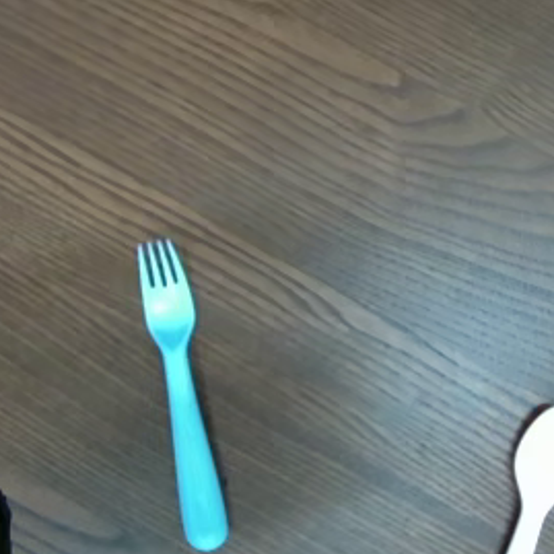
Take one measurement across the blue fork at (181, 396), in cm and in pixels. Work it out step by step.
True size: about 15.9 cm
Edges: (158, 242), (206, 551)
Size in the image = sqrt((206 - 158)^2 + (551 - 242)^2) = 313 px
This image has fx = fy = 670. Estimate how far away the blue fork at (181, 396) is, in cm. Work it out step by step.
Depth = focal length * true size / size in the image = 670 * 15.9 / 313 = 34.0 cm
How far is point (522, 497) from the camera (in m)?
0.346
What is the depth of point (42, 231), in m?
0.352
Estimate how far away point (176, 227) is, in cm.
35.5
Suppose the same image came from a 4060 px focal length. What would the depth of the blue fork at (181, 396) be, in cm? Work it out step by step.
Depth = focal length * true size / size in the image = 4060 * 15.9 / 313 = 206.2 cm
